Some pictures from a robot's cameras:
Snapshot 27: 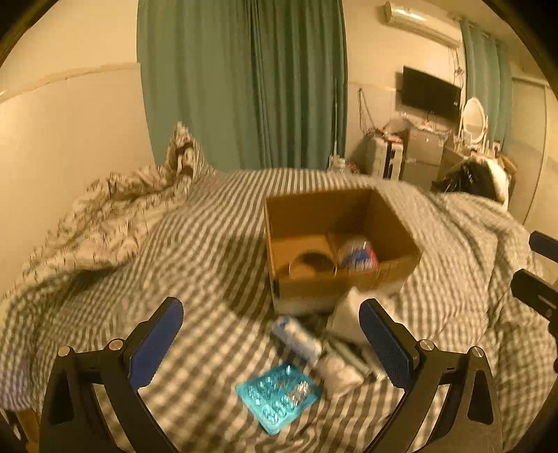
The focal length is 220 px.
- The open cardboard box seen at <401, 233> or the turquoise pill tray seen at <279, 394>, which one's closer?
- The turquoise pill tray.
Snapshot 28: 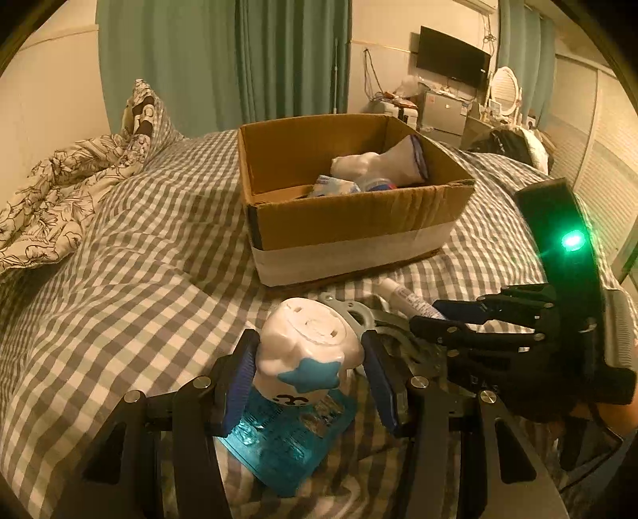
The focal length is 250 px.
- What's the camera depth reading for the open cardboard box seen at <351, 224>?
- 176 mm.
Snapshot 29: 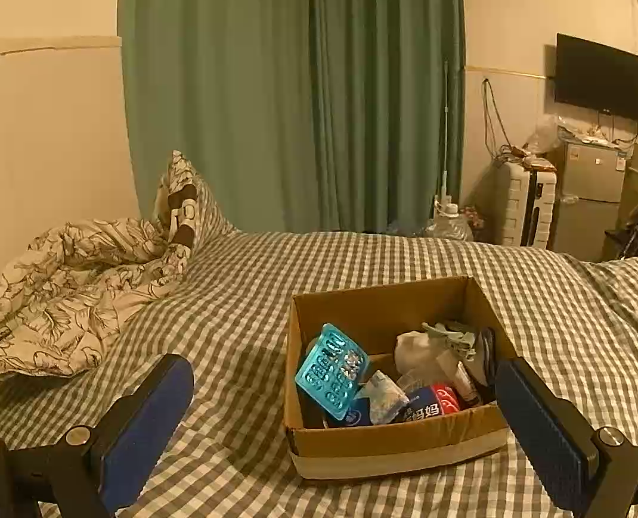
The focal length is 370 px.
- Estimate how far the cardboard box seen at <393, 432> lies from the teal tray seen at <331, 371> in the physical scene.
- 118 mm.
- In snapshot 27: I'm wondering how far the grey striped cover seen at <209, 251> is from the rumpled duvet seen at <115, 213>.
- 333 mm.
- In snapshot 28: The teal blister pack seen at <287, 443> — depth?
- 120 mm.
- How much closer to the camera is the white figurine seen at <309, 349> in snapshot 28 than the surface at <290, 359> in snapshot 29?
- 244 mm.
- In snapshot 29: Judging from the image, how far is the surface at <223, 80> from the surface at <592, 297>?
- 1255 mm.
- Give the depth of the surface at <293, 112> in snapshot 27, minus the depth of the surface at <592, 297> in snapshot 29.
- 1381 mm.
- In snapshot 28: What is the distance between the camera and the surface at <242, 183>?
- 170 mm.
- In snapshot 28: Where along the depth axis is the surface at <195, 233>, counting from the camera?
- 264 mm.
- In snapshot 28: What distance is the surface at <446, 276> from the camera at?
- 231 mm.
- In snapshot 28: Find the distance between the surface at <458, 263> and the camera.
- 241 mm.
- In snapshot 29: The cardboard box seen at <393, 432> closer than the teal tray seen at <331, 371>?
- Yes.
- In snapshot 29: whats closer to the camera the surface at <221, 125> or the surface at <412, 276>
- The surface at <412, 276>.
